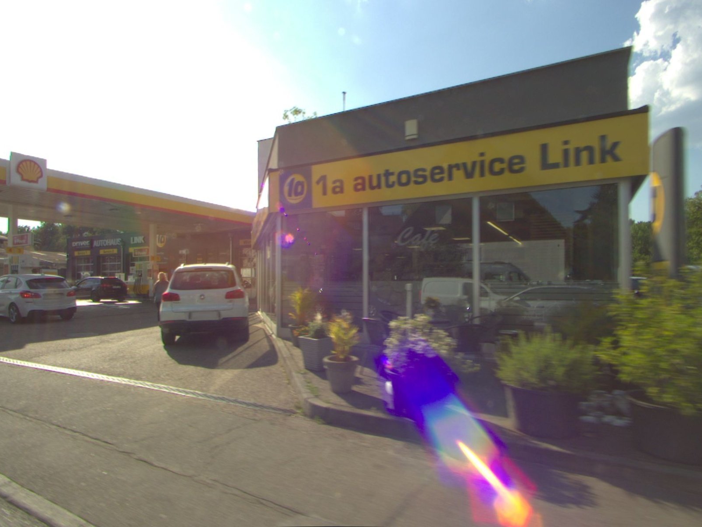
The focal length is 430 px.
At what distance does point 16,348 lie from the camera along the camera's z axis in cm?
851

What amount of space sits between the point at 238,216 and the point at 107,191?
8324mm

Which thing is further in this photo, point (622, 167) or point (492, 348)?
point (492, 348)

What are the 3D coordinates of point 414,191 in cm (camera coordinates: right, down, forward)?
(104, -114, 721)

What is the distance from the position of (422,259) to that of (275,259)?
12015 millimetres

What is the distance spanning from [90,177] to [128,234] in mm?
18524

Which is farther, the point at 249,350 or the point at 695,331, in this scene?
the point at 249,350

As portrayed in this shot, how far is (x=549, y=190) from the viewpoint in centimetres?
648

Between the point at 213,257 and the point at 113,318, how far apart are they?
15667mm

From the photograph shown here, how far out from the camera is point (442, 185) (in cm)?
699

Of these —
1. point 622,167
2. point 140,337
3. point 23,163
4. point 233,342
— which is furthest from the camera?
point 23,163

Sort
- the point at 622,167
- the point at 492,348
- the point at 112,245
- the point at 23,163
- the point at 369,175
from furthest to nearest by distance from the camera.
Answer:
the point at 112,245
the point at 23,163
the point at 369,175
the point at 492,348
the point at 622,167

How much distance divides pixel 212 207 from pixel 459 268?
1378 cm

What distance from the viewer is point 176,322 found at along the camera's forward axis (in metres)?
8.30

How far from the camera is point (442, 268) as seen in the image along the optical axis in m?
20.6

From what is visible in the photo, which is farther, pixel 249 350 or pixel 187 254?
pixel 187 254

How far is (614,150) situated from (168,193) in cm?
2016

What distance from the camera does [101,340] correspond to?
31.5ft

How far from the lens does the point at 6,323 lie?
13089 mm

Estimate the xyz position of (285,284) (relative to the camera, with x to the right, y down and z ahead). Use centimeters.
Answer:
(-148, 45, 969)

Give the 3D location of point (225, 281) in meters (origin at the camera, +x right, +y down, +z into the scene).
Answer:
(-2.65, 0.36, 8.94)

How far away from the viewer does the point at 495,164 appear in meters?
6.62

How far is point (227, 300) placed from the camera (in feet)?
28.1
